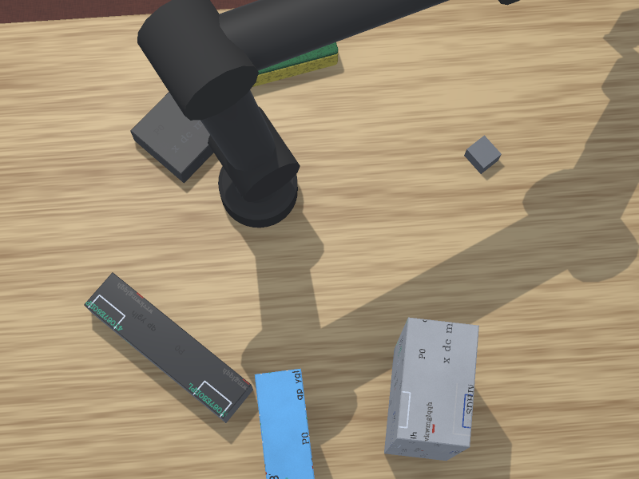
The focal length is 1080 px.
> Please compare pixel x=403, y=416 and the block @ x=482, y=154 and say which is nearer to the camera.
Pixel x=403, y=416.
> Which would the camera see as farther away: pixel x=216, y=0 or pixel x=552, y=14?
Pixel x=216, y=0.
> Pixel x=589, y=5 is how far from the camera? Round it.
45 in.
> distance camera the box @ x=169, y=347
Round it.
39 in.
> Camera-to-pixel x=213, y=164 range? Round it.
43 in.
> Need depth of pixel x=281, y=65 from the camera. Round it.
42 in.
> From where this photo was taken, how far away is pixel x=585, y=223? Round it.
42 in.
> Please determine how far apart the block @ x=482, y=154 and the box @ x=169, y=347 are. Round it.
14 in.
